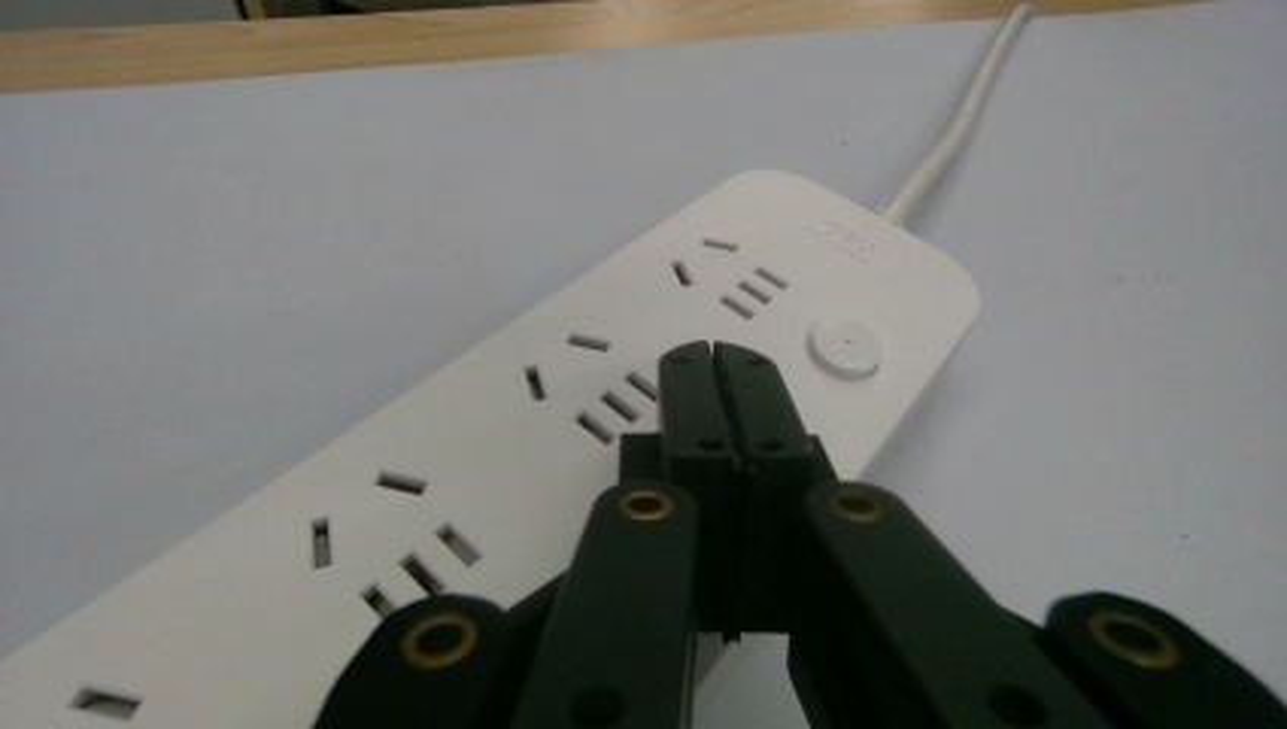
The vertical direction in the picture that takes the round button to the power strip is down.
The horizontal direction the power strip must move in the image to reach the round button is right.
